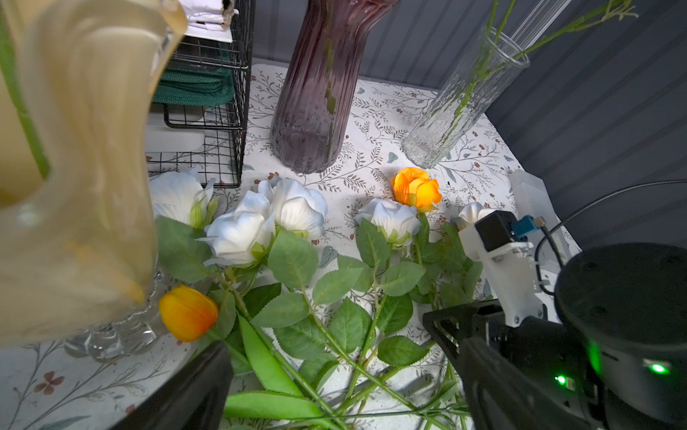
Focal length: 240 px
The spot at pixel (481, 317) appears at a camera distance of 20.4 centimeters.
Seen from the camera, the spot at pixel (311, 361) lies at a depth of 23.6 centimeters.
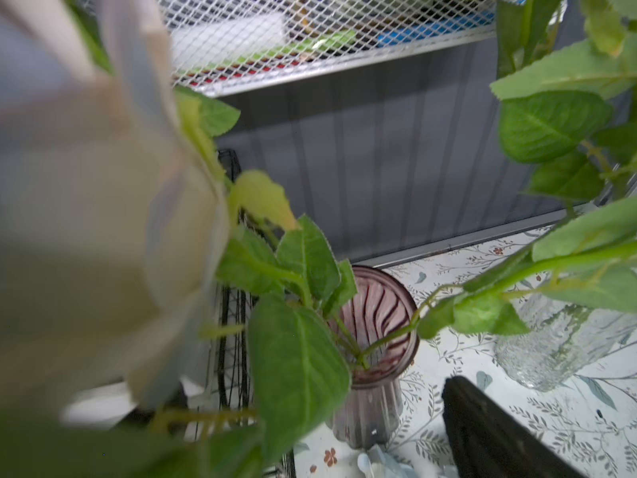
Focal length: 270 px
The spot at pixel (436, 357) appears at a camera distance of 38.6 centimeters.
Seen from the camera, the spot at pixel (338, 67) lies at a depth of 18.9 centimeters.
